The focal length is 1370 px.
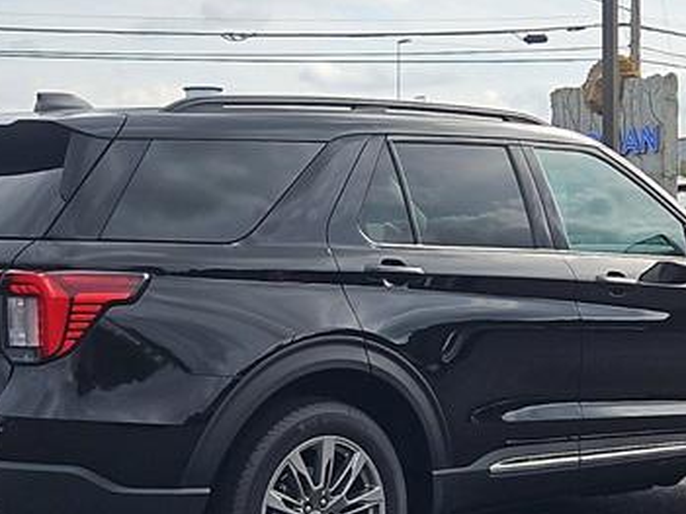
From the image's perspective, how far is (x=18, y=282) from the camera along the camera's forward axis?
4.15 m

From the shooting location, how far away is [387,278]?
4844mm

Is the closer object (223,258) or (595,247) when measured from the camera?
(223,258)

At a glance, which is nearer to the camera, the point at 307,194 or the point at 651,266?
the point at 307,194

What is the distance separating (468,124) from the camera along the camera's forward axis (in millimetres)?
5488

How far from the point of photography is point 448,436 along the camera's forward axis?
195 inches

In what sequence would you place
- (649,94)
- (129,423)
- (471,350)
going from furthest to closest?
(649,94) → (471,350) → (129,423)

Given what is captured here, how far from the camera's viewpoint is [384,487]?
15.7ft

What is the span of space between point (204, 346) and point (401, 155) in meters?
1.26

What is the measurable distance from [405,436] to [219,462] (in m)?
0.87

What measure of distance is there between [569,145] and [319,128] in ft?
4.24

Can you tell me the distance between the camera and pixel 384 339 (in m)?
4.75

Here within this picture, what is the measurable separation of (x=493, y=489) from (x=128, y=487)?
153 centimetres

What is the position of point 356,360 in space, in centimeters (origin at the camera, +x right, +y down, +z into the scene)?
(5, 35, 465)

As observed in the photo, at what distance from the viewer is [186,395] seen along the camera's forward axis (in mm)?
4268

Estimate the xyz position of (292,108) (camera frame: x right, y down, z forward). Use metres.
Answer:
(-0.19, -0.55, 5.06)

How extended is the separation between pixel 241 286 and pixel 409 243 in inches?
31.7

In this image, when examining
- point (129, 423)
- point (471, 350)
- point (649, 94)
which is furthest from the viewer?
point (649, 94)

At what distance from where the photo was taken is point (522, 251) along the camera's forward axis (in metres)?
5.32

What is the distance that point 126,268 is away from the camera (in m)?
4.27

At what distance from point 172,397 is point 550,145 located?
2168 mm

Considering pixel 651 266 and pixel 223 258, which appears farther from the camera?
pixel 651 266

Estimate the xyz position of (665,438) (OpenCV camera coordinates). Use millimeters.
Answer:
(1354, 763, 5720)
